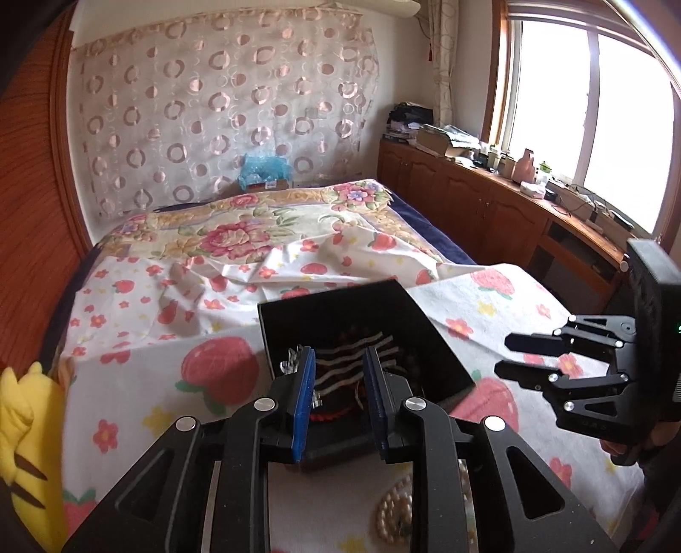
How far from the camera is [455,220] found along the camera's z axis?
149.6 centimetres

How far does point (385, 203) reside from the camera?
3.999 ft

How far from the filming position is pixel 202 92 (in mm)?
1178

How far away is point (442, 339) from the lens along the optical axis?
0.19 metres

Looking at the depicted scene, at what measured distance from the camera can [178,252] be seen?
823 mm

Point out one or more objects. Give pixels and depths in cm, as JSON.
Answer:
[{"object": "silver hair comb", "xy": [347, 366], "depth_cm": 21.3}, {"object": "black box", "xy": [430, 327], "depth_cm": 19.7}, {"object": "strawberry bedspread", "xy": [212, 374], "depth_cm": 20.6}]

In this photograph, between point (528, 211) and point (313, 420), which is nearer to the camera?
point (313, 420)

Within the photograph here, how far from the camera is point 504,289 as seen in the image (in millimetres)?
337

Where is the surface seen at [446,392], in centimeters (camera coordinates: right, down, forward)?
(8.2, 7.9, 18.0)

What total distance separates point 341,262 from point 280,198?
0.58 metres

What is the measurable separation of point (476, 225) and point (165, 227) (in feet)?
5.32

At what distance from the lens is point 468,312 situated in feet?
0.96

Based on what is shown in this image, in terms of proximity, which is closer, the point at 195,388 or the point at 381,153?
the point at 195,388

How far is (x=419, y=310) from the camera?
20.8 centimetres

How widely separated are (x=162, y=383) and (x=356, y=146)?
6.935ft

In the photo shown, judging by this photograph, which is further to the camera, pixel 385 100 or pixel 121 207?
pixel 385 100

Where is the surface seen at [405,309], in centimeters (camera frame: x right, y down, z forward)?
(5.7, 1.7, 22.3)

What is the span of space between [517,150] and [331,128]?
1419 mm
